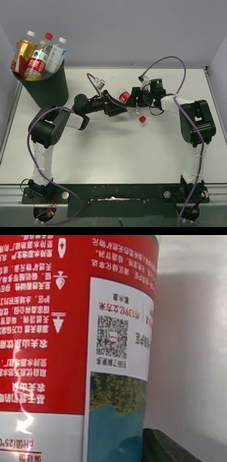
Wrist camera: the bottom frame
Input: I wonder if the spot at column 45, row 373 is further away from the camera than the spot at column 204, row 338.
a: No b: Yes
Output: a
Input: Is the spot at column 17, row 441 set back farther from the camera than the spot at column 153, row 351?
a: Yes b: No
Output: b
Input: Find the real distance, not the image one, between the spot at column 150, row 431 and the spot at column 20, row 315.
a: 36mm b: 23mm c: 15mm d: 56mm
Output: d
